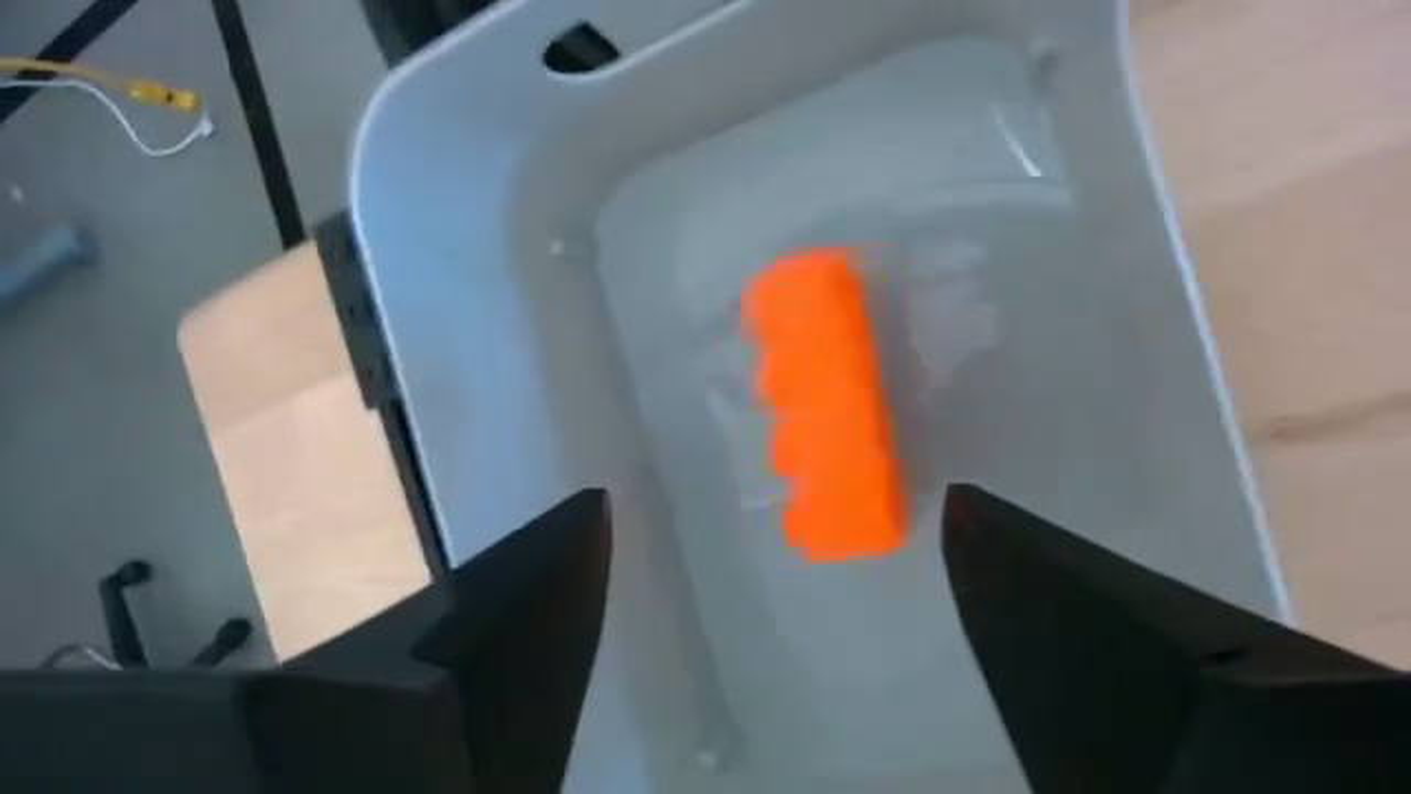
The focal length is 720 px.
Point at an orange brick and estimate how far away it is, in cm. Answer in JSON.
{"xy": [827, 433], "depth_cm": 16.0}
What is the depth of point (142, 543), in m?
1.528
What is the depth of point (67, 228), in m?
1.511
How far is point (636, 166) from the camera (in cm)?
19.8
